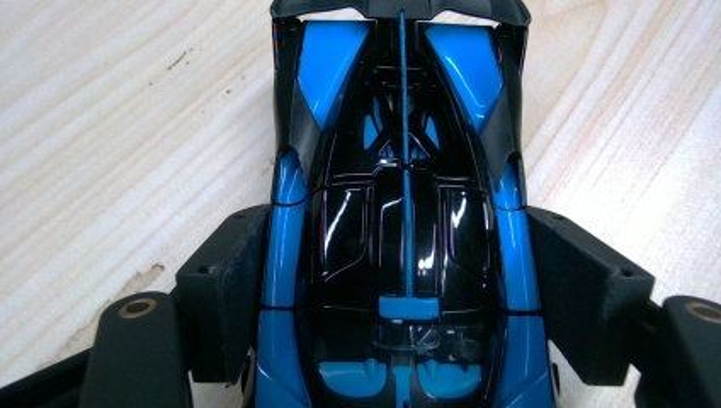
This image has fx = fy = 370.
The car near (400, 170) appears at a camera distance of eight centimetres.
The picture puts the point at (227, 56) at a depth of fourteen centimetres.
Between the point at (444, 24) and the point at (624, 352), the more distant from the lens is the point at (444, 24).
Of the point at (41, 301) and the point at (305, 242), the one farther from the camera is the point at (41, 301).
The picture puts the point at (626, 206) at a depth of eleven centimetres.
The point at (41, 301) lies at a distance from the car near (400, 170) of about twelve centimetres.
The point at (562, 121) appears at a camera distance of twelve centimetres.
From the point at (305, 242) to the point at (562, 121) it is ten centimetres.
